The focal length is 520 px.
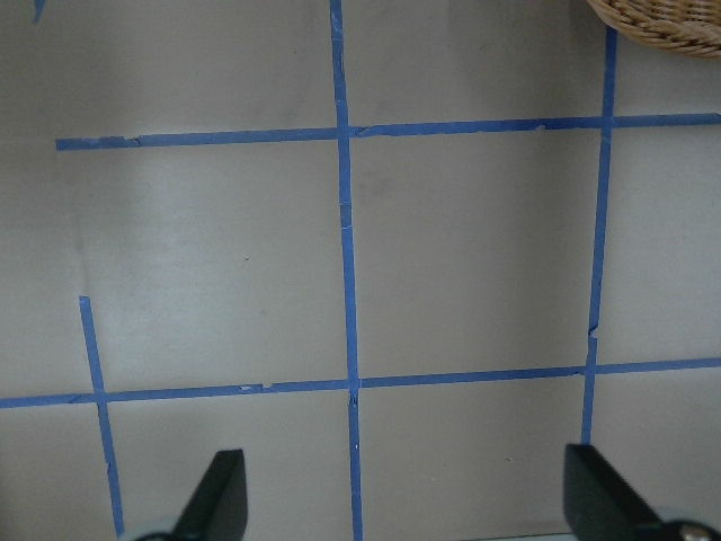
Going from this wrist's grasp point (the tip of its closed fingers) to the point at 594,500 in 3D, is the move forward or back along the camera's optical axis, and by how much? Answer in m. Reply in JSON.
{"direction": "back", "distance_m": 0.035}

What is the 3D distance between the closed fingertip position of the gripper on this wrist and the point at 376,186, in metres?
0.336

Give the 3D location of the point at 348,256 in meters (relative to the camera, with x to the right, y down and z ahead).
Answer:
(-0.012, -0.015, 0.482)

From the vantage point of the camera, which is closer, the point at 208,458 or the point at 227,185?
the point at 227,185

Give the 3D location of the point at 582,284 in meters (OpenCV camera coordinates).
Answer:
(0.211, 0.012, 0.500)

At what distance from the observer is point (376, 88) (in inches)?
17.71

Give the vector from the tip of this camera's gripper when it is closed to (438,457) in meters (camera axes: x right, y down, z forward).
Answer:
(0.066, 0.131, 0.375)

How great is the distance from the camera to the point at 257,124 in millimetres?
452

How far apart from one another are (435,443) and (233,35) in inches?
16.70

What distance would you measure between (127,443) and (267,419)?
0.456 ft

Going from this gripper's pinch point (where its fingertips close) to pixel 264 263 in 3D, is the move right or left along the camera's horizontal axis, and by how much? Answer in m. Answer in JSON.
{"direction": "left", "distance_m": 0.102}

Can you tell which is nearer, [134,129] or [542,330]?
[134,129]

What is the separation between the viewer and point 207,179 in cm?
46.0

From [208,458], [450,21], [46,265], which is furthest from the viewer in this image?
[208,458]

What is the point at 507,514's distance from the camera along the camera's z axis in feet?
1.826

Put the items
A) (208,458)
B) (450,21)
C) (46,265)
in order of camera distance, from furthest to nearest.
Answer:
(208,458) > (46,265) > (450,21)

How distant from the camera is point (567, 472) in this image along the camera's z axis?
0.143m

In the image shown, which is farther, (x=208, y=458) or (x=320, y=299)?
(x=208, y=458)

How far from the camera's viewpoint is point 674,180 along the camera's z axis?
1.577 feet

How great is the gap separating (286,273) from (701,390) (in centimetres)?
43.7

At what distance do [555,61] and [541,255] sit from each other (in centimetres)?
17.1

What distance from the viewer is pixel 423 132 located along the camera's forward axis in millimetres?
460

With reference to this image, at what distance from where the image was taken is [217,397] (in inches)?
19.96

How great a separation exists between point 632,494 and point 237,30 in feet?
1.433

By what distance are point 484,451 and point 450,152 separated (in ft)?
0.993

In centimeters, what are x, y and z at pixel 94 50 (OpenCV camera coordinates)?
(-22.3, -18.5, 43.3)

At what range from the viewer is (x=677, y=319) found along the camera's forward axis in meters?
0.513
